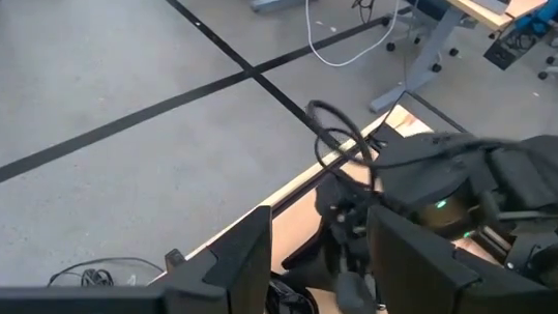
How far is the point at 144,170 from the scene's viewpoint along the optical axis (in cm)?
148.9

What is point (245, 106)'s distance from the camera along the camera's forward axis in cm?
187.0

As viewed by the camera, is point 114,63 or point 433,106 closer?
point 114,63

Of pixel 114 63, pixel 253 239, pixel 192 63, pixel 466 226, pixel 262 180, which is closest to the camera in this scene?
pixel 253 239

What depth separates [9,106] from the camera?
154.6 centimetres

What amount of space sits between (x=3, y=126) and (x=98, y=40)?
72.4cm

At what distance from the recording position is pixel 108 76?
1.79m

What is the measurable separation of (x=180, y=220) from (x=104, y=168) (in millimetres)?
410

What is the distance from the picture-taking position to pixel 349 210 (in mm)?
289

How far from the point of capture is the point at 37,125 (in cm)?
151.0

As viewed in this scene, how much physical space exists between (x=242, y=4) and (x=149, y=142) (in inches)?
57.33

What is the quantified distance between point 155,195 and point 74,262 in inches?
14.80

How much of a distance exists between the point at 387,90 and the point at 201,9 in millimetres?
1401

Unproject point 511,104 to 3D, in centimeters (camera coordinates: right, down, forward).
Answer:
(185.1, -42.0, 258.2)

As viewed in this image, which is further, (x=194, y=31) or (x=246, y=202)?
(x=194, y=31)

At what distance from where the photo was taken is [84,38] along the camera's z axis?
1.92 m

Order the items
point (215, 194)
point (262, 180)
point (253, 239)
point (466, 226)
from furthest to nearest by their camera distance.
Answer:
point (262, 180), point (215, 194), point (466, 226), point (253, 239)

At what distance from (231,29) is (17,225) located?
1.66 metres

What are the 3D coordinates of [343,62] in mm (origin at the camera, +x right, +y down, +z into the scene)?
(453, -661, 2355)

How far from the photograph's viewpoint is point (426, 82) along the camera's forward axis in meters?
2.48

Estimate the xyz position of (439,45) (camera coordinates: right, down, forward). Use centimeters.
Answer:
(95.5, -66.4, 196.1)

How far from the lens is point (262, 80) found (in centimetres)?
204.2
